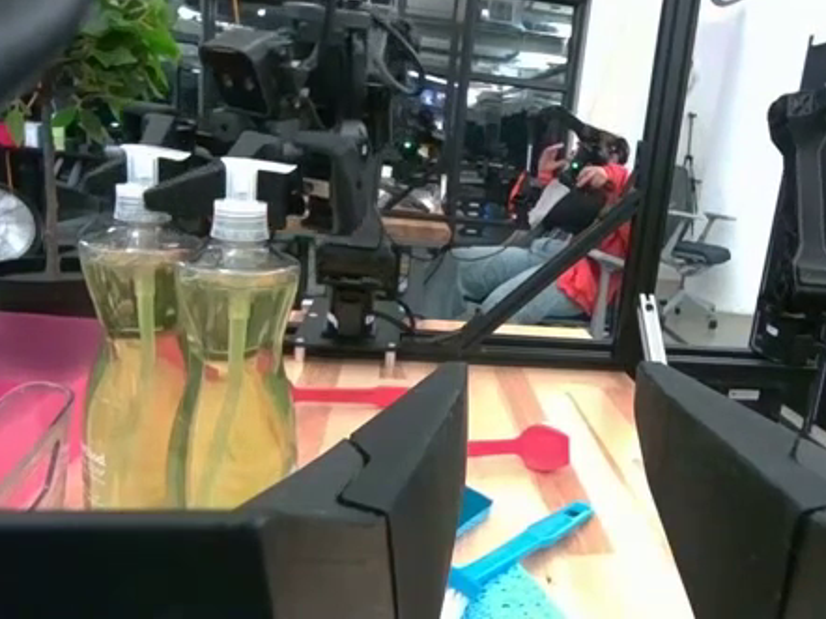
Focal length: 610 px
Is the red brush @ (541, 444) positioned less than 20 centimeters from the arm's fingertips?
Answer:
no
How much farther forward along the gripper's axis is the blue brush @ (554, 528) than the fingertips (cm)?
Answer:
about 24.9 centimeters
